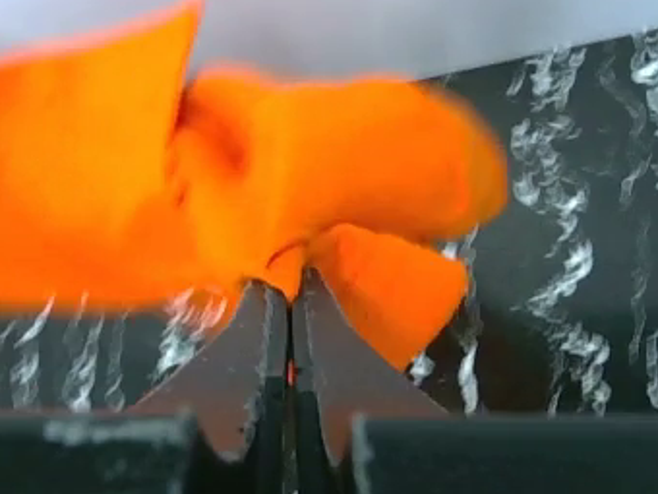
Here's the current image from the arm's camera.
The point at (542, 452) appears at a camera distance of 3.5cm.
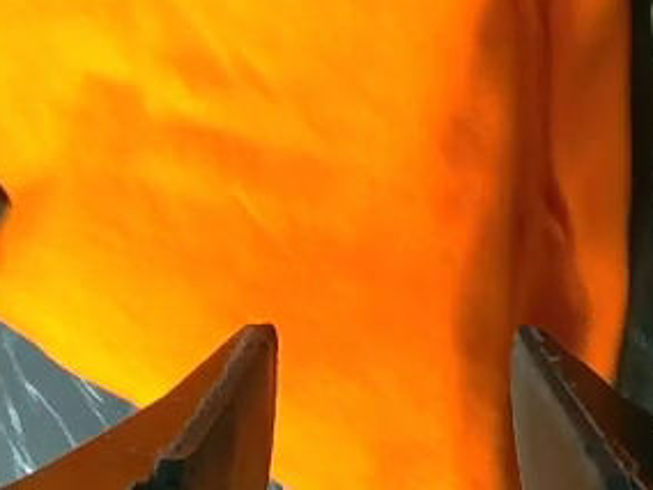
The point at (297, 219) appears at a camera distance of 20.4cm.
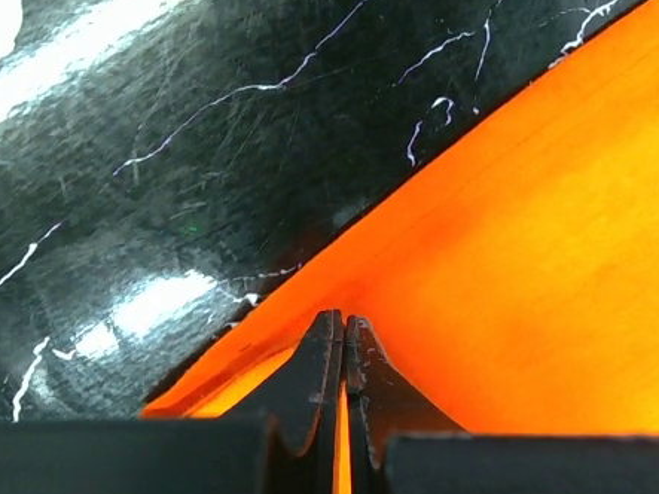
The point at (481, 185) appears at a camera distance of 18.7cm.
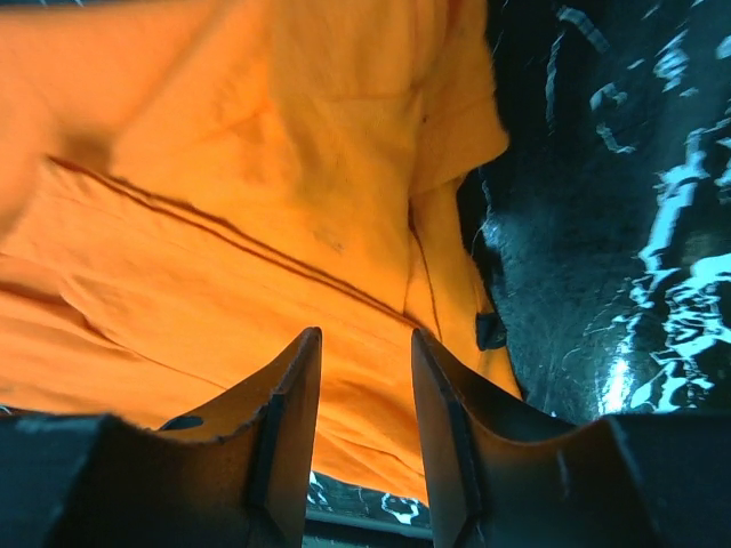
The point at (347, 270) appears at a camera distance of 17.2cm.
